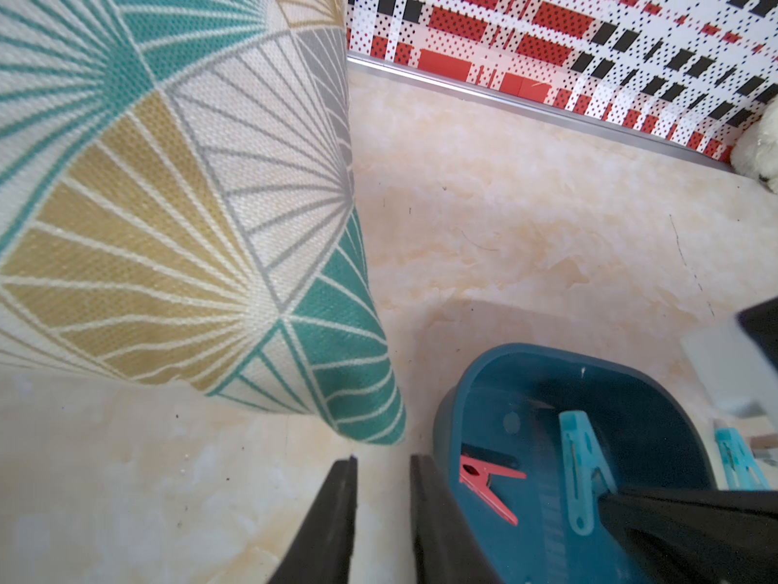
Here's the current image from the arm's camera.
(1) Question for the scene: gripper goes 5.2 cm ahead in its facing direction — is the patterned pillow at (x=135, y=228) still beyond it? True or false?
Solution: False.
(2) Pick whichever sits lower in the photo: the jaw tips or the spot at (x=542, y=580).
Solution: In the photo, the spot at (x=542, y=580) appears lower than the jaw tips.
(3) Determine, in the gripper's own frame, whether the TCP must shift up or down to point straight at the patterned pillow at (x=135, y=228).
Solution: For pointing at the patterned pillow at (x=135, y=228), the required vertical shift in the gripper frame is up.
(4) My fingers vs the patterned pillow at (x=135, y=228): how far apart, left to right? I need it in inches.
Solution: 2.9 in to the left to line up with the patterned pillow at (x=135, y=228).
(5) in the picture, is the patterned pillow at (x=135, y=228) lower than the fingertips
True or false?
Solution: False.
